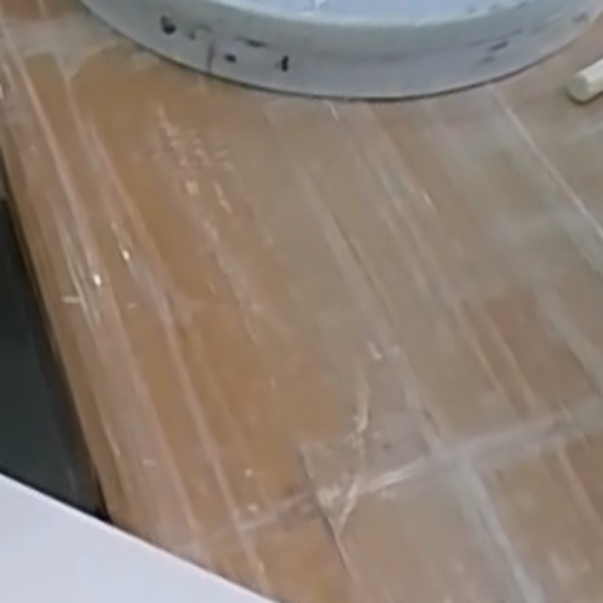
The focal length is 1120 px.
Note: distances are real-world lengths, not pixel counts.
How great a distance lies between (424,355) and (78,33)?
23.0cm

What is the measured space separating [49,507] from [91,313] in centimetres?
8.5

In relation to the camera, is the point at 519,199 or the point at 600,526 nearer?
the point at 600,526

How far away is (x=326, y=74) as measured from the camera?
494 millimetres

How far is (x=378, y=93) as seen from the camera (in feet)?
1.639

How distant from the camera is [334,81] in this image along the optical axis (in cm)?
49.7

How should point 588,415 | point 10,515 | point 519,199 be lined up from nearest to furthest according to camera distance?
point 10,515 < point 588,415 < point 519,199

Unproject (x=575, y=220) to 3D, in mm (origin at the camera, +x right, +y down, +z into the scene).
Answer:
(113, -34, 462)

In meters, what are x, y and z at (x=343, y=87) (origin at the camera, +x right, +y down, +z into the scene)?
(0.019, -0.096, 0.498)

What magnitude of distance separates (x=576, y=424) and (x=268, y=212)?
0.144 meters

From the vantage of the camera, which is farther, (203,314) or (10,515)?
(203,314)

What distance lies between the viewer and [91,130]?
1.562 ft

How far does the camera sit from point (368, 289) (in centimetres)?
43.4

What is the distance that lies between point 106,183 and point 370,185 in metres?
0.110

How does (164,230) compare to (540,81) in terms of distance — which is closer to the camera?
(164,230)

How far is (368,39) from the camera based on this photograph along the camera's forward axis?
1.585 feet

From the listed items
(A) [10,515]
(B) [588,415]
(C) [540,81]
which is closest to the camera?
(A) [10,515]

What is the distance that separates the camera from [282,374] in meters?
0.406

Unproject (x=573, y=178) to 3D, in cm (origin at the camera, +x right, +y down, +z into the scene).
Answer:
(11.6, -5.3, 47.8)

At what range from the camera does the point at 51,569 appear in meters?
0.350

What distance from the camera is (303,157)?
1.554 feet

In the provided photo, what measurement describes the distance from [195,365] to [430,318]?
0.301 ft

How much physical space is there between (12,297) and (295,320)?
37.13 inches
